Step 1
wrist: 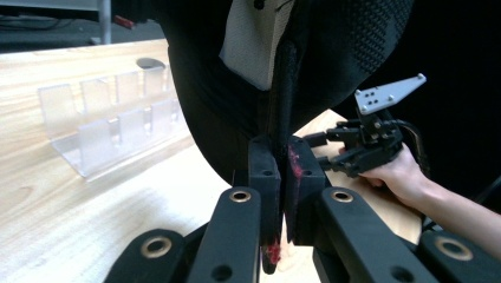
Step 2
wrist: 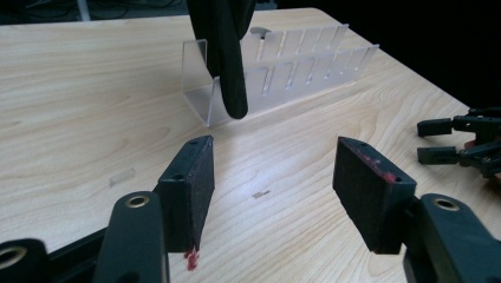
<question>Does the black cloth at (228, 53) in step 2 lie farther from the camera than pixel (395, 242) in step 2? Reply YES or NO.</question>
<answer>YES</answer>
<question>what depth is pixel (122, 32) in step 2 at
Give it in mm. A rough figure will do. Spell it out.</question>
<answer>three hundred seventy-one millimetres</answer>
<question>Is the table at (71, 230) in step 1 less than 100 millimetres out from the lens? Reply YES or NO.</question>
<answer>NO</answer>
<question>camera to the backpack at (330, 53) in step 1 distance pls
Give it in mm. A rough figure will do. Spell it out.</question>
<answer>eighty-four millimetres</answer>
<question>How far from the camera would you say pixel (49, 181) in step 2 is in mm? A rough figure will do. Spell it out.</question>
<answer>two hundred five millimetres</answer>
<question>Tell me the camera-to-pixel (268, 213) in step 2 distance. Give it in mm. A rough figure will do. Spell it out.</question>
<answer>two hundred thirty-four millimetres</answer>
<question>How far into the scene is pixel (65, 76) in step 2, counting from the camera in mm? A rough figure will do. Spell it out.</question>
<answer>two hundred eighty-six millimetres</answer>
